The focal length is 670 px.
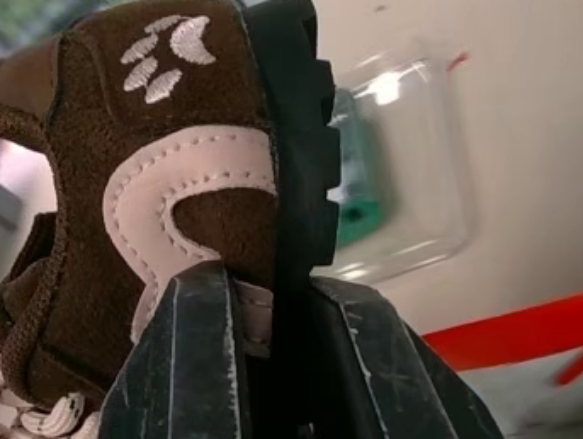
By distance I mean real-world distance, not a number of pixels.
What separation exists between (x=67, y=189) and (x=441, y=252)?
0.263 m

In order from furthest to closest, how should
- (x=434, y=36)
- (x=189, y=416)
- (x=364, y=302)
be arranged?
(x=434, y=36)
(x=364, y=302)
(x=189, y=416)

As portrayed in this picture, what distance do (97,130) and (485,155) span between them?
292mm

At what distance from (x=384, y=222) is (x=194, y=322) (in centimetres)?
30.5

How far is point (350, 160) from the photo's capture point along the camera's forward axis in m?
0.416

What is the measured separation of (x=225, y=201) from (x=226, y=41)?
0.087 feet

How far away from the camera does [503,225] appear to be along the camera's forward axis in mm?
337

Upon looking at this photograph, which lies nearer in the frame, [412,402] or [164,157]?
[412,402]

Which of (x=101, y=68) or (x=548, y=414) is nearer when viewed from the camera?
(x=101, y=68)

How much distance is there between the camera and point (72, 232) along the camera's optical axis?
0.361 feet

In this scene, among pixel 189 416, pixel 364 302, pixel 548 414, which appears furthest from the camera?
pixel 548 414

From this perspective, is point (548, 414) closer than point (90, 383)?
No

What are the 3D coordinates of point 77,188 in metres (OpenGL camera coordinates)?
(-0.035, 0.005, -0.109)

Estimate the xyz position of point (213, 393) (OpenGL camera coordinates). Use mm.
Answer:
(-8, -17, -64)

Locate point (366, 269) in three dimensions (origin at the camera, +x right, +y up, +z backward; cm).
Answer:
(3.9, -2.7, -36.3)

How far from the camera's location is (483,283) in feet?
1.063

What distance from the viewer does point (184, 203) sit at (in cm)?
10.3

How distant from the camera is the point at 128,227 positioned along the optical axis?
0.106 meters

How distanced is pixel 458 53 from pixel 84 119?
35.3 cm

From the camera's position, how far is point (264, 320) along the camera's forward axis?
100mm

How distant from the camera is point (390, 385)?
0.069 m

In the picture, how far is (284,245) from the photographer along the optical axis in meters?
0.101
